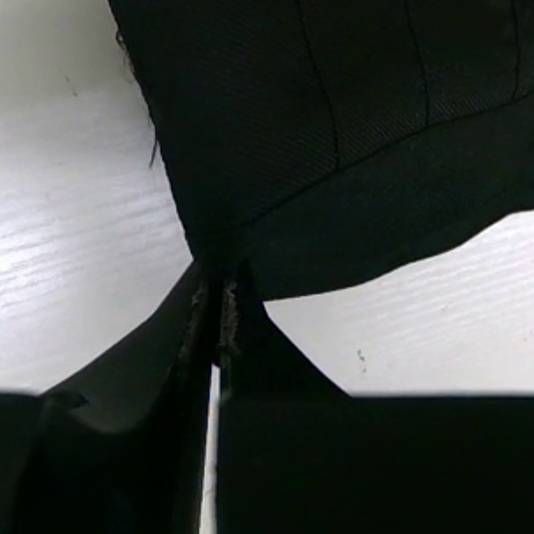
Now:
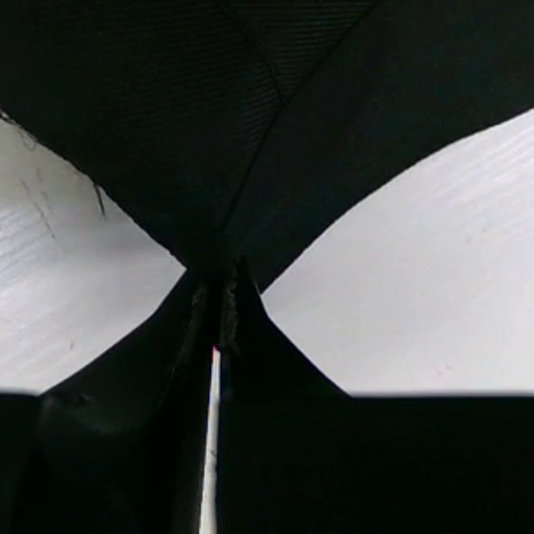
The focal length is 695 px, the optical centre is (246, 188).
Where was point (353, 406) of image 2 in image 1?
on the gripper
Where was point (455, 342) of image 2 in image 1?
out of view
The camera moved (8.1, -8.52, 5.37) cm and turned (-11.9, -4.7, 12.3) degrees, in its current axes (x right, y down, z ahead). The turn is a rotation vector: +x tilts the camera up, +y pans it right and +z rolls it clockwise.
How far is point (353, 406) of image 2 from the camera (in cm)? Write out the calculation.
In image 1: it moves with the camera, so can't triangulate
Depth ≈ 3.4 cm
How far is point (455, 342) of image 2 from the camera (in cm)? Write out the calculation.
In image 1: out of view, so can't triangulate
Depth ≈ 22.2 cm
